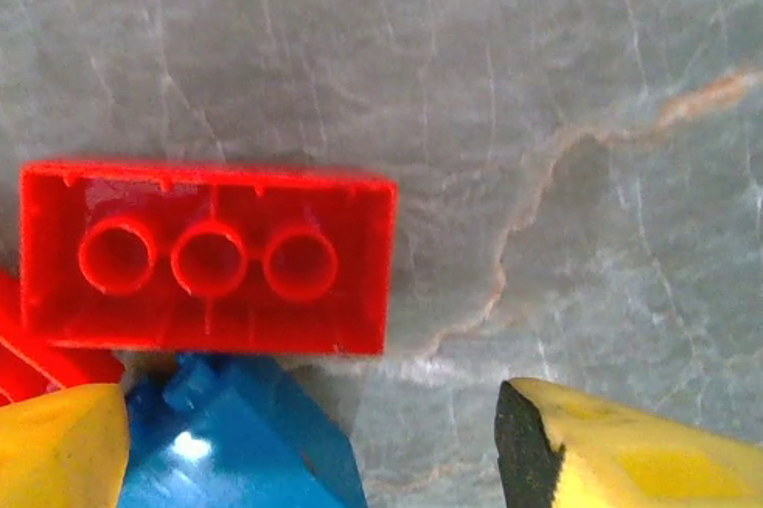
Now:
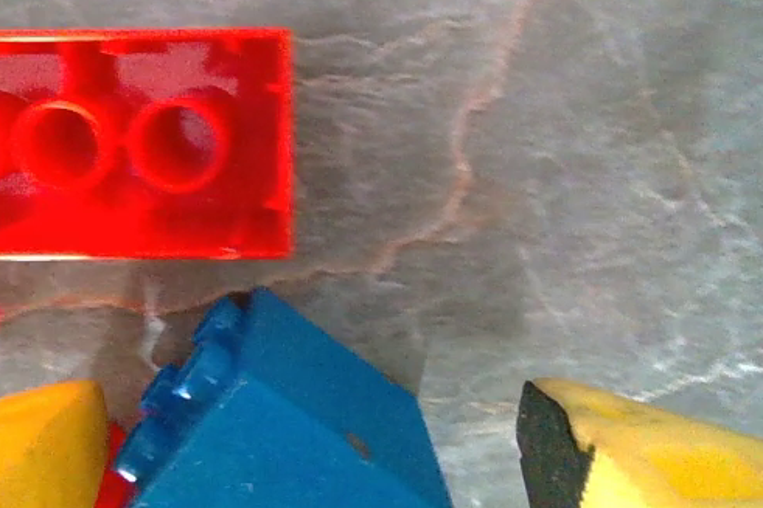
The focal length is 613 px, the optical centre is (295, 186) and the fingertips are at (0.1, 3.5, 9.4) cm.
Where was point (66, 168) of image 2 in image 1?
[210, 278]
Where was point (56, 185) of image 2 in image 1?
[202, 292]
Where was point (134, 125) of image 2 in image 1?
[268, 248]
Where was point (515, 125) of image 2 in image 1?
[543, 246]
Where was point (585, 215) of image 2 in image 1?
[590, 321]
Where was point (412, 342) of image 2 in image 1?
[447, 414]
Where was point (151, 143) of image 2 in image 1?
[278, 262]
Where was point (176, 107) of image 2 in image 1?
[301, 235]
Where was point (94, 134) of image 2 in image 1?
[236, 254]
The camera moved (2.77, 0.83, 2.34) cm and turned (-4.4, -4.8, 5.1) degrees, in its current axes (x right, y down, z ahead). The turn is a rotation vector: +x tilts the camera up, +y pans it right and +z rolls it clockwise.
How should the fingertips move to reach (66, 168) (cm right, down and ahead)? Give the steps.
Match in image 1: (210, 278)
Lens distortion: small
Without the rotation = (210, 278) rotated by (4.4, 4.8, -5.1) degrees = (269, 235)
Shift in x = 269 − 66 = 203 px
Pixels from centre = 269 − 295 = -26 px
Depth = (focal length × move right − pixels from centre × move ahead) ÷ shift = (613 × 2.77 − (-26) × 2.34) ÷ 203 = (1698.01 − (-60.84)) ÷ 203 = 1758.85 ÷ 203 = 8.7 cm
Right of the camera = (x − centre x) × depth ÷ focal length = (66 − 295) × 8.7 ÷ 613 = -3.3 cm
Down from the camera = (y − centre y) × depth ÷ focal length = (168 − 186) × 8.7 ÷ 613 = -0.3 cm
From the fingertips = (right, down, depth) − fingertips = (-3.3, -0.3, 8.7) − (0.1, 3.5, 9.4) = (-3.4, -3.8, -0.7) cm
Between the fingers? no
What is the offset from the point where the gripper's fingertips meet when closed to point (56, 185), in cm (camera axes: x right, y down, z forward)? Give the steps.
Match in image 1: (202, 292)
Lens distortion: small
Without the rotation = (202, 292) rotated by (4.4, 4.8, -5.1) degrees = (262, 249)
Shift in x = 262 − 56 = 206 px
Pixels from centre = 262 − 295 = -33 px
Depth = (focal length × move right − pixels from centre × move ahead) ÷ shift = (613 × 2.77 − (-33) × 2.34) ÷ 206 = (1698.01 − (-77.22)) ÷ 206 = 1775.23 ÷ 206 = 8.6 cm
Right of the camera = (x − centre x) × depth ÷ focal length = (56 − 295) × 8.6 ÷ 613 = -3.4 cm
Down from the camera = (y − centre y) × depth ÷ focal length = (185 − 186) × 8.6 ÷ 613 = 0.0 cm
From the fingertips = (right, down, depth) − fingertips = (-3.4, 0.0, 8.6) − (0.1, 3.5, 9.4) = (-3.5, -3.5, -0.8) cm
Between the fingers? no
